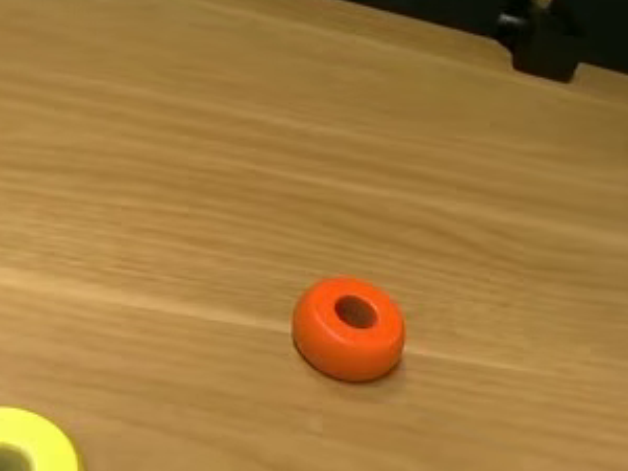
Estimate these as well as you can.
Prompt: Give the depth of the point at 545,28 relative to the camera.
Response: ~59.4 centimeters

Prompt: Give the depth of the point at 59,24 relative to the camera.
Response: ~45.6 centimeters

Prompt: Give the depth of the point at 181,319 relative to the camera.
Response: ~30.8 centimeters

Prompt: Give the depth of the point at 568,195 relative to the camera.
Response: ~47.7 centimeters

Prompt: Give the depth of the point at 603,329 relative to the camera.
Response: ~38.7 centimeters

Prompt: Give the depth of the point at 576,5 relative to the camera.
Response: ~72.7 centimeters

